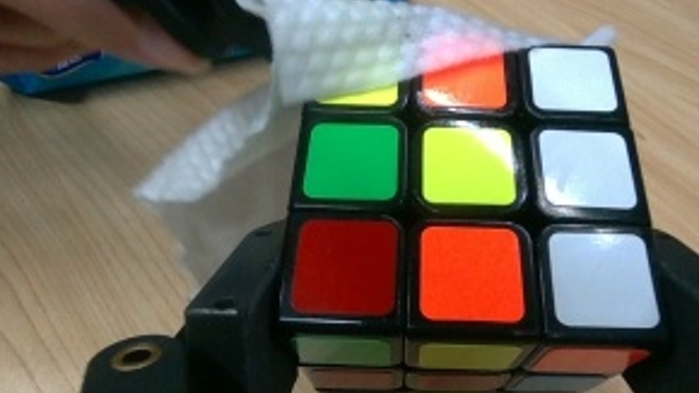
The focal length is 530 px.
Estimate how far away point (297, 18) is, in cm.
9.2
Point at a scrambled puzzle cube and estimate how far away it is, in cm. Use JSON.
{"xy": [471, 297], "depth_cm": 6.6}
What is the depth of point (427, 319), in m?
0.065
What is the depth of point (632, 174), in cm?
7.5
